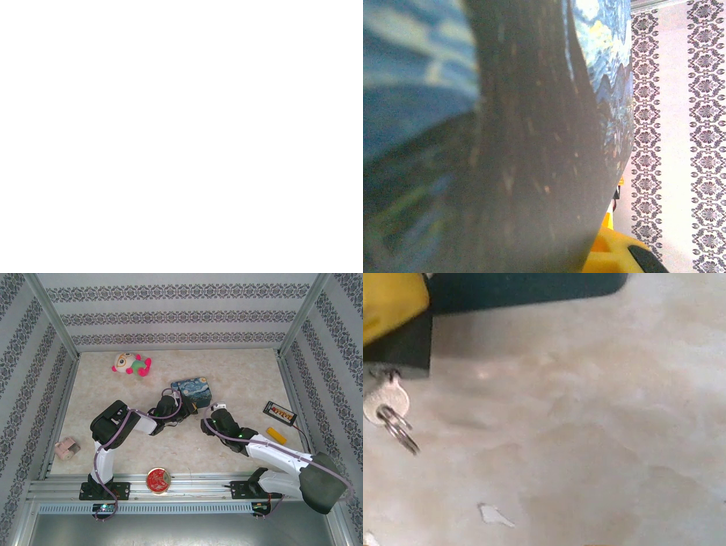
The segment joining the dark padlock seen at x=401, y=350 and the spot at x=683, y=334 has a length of 119 mm.
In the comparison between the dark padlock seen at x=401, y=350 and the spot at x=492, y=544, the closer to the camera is the dark padlock seen at x=401, y=350.
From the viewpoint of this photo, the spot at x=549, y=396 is 200 mm away.
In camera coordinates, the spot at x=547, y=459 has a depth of 191 mm.
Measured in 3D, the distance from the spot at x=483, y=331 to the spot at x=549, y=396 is 45 mm.
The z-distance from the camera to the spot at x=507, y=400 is 201 mm.
